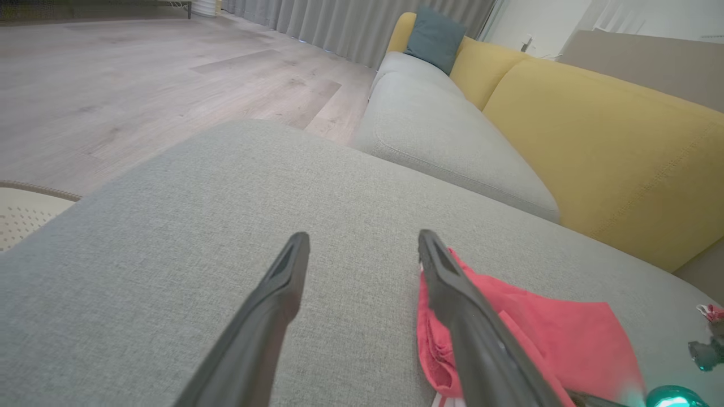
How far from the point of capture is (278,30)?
3313 mm

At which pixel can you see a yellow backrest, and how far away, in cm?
(594, 142), 74.5 cm

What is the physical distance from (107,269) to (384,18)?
12.440ft

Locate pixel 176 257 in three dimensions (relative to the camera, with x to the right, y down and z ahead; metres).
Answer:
(-0.145, 0.033, 0.212)

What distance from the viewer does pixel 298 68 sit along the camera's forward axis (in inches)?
88.49

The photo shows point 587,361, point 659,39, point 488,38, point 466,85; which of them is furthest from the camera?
point 488,38

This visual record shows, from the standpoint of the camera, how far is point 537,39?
187.0 centimetres

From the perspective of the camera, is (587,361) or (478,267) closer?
(587,361)

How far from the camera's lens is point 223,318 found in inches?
7.46

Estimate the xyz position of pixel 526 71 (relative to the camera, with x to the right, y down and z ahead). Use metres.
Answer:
(0.761, -0.671, 1.252)

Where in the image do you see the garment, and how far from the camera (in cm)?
(565, 333), 22.9 cm

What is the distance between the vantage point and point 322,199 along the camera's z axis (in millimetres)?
319

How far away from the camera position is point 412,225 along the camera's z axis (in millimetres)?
332

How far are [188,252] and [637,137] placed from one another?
3.024ft

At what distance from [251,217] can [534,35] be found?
2486 mm

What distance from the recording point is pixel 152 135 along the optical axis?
0.927 metres

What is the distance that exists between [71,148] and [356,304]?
1021 mm

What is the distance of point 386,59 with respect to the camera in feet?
7.370

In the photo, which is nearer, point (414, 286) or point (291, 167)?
point (414, 286)
